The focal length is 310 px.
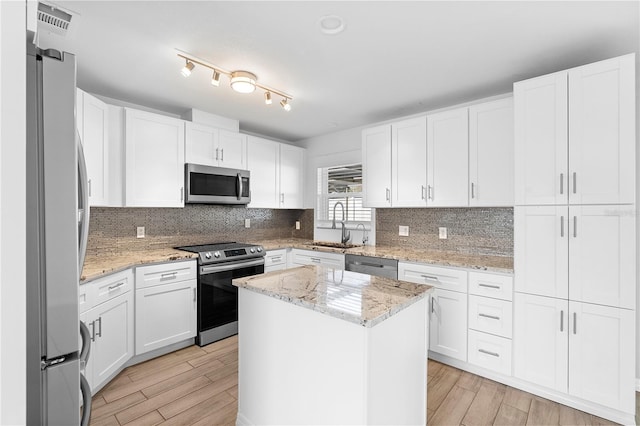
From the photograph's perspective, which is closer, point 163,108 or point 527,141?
point 527,141

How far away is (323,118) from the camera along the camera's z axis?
3762 mm

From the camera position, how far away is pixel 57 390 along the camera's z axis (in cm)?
88

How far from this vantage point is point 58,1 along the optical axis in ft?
5.43

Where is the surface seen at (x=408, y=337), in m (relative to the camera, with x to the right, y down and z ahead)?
(0.46, 0.65, 1.60)

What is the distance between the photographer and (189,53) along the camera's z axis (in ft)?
7.23

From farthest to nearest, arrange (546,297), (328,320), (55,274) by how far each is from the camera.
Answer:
(546,297), (328,320), (55,274)

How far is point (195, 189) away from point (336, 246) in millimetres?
1854

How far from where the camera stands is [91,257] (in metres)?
2.89

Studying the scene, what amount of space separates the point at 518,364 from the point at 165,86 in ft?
12.4

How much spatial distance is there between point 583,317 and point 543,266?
1.29 ft

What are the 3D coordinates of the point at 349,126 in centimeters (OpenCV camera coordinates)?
(40, -117, 414)

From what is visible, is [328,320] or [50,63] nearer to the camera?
[50,63]

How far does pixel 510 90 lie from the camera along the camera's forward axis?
2.85 metres

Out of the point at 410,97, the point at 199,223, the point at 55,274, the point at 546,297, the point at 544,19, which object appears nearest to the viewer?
the point at 55,274

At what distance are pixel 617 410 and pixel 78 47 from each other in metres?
4.35

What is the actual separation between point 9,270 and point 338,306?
1136 mm

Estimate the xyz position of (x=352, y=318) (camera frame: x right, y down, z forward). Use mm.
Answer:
(140, 455, 1321)

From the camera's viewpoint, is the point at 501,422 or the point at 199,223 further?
the point at 199,223

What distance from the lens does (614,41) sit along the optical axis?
6.67ft

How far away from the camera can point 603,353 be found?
6.69 ft

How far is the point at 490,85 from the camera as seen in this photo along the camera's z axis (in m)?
2.77

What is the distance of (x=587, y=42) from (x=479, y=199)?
1.33 meters
